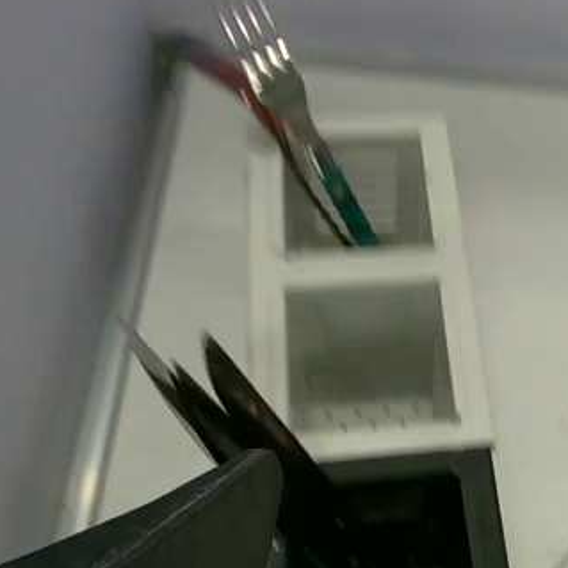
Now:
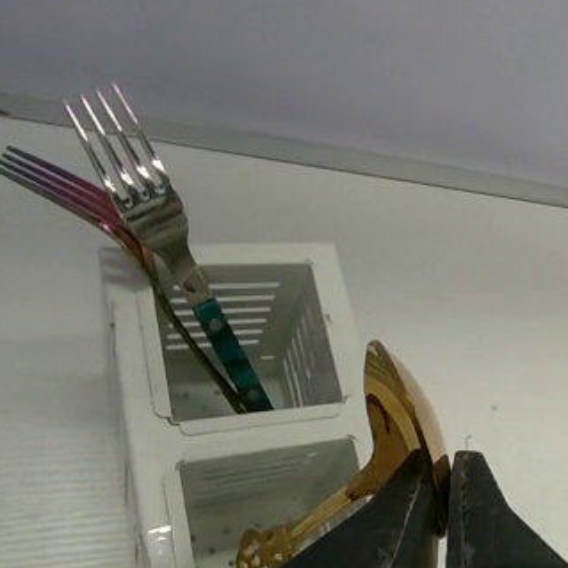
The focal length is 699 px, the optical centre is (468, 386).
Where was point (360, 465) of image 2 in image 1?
[443, 303]
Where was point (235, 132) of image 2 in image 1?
[406, 62]
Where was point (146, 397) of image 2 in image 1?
[267, 237]
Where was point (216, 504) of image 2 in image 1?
[340, 354]
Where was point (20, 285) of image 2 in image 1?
[221, 191]
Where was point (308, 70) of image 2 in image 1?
out of view
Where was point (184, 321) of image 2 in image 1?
[314, 190]
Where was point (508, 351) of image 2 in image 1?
out of view
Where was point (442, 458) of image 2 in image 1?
on the gripper
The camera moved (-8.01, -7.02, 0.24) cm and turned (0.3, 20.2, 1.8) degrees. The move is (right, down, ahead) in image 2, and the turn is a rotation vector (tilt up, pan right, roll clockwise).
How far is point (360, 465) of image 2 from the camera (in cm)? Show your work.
Same point in image 1: (443, 303)
Lens distortion: small
Corrected for the turn = (443, 303) rotated by (-0.3, -20.2, -1.8) degrees = (179, 305)
Disparity in x = 179 - 360 = -181 px
Pixels from centre = 179 - 468 = -289 px
Depth = (focal length * move right - pixels from centre * move ahead) / disparity = (699 * (-8.01) - (-289) * 0.24) / (-181) = (-5598.99 - (-69.36)) / (-181) = -5529.63 / (-181) = 30.6 cm
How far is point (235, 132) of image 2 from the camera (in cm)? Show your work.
Same point in image 1: (406, 62)
Lens distortion: small
Corrected for the turn = (406, 62) rotated by (-0.3, -20.2, -1.8) degrees = (127, 39)
Disparity in x = 127 - 235 = -108 px
Pixels from centre = 127 - 468 = -341 px
Depth = (focal length * move right - pixels from centre * move ahead) / disparity = (699 * (-8.01) - (-341) * 0.24) / (-108) = (-5598.99 - (-81.84)) / (-108) = -5517.15 / (-108) = 51.1 cm
